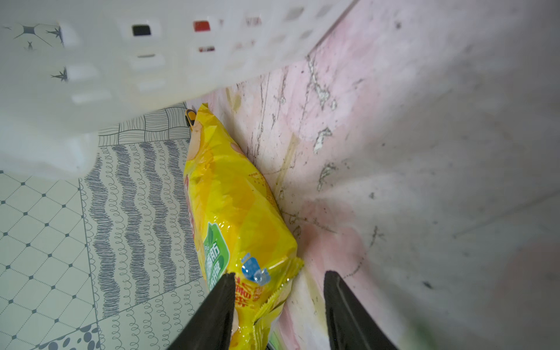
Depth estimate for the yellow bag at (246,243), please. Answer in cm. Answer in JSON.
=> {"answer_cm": 11.7}
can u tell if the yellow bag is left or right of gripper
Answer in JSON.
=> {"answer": "left"}
